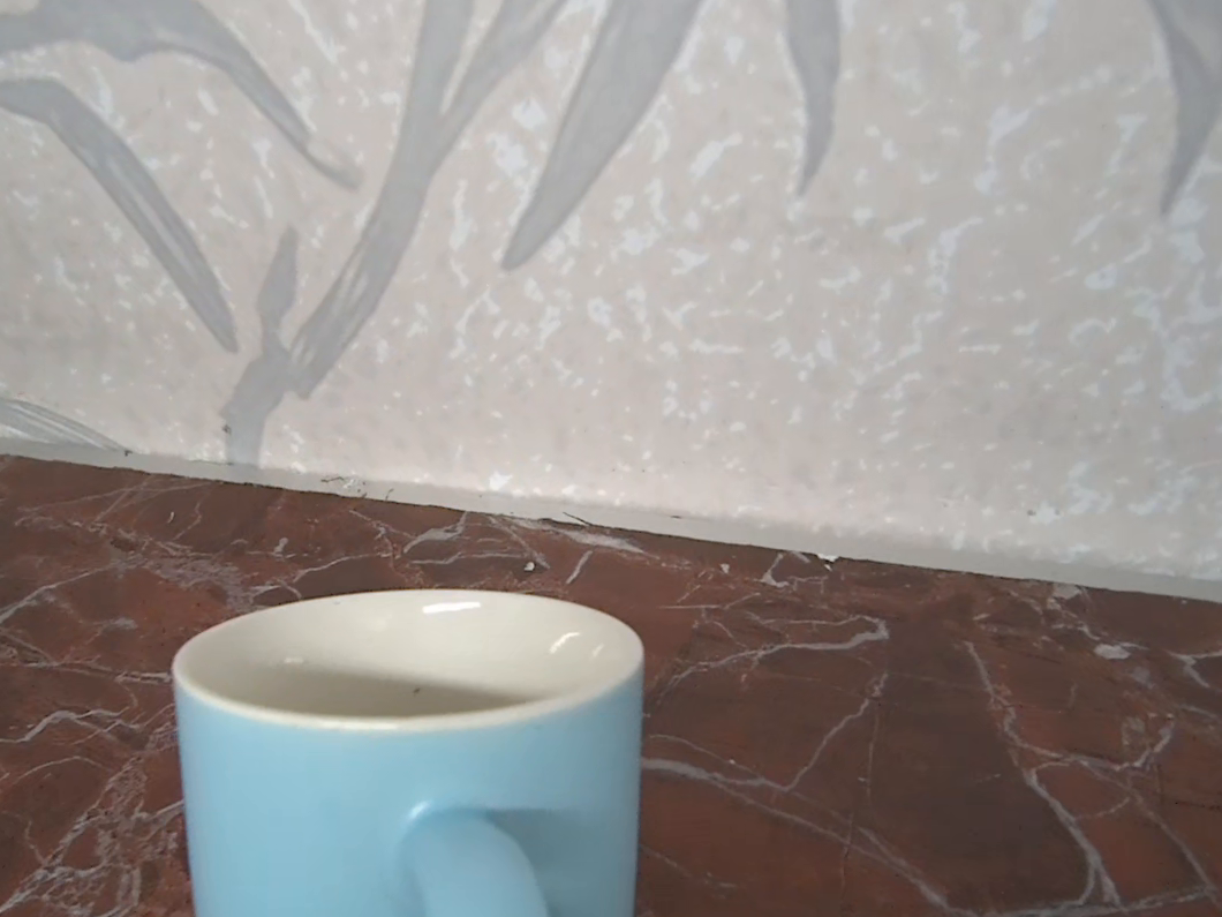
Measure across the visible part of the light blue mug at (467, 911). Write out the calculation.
Physical size ≈ 7.1 cm
Endpoints: (195, 911), (631, 911)
Size in pixels = 631 - 195 = 436 px
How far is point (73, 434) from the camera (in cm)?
40.6
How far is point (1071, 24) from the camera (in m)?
0.256
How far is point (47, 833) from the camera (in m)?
0.227
